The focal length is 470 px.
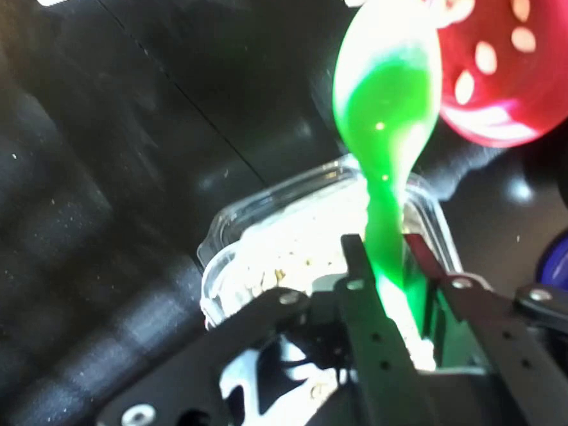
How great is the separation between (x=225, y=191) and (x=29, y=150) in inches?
4.47

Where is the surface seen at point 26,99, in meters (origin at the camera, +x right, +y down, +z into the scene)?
(-0.140, -0.062, 0.262)

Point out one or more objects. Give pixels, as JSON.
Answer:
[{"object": "green spoon", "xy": [383, 124]}]

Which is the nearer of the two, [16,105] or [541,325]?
[541,325]

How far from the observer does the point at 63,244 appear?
0.974ft

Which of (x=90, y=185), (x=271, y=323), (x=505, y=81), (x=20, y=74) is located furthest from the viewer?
(x=505, y=81)

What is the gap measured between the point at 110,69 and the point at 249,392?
0.718ft

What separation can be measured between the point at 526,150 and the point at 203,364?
32.1 centimetres

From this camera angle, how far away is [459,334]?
0.113m

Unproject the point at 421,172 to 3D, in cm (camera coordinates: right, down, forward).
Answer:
(9.8, -2.9, 33.0)

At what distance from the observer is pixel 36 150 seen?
0.273 metres

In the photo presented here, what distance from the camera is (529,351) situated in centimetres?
9.2

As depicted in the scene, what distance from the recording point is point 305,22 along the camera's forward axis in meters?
0.275

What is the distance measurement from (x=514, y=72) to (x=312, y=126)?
14.1 centimetres

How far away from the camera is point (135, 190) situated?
0.293 m

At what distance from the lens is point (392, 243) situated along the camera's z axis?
16.3 centimetres

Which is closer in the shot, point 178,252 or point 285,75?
point 285,75

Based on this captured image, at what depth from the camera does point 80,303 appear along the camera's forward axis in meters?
0.314
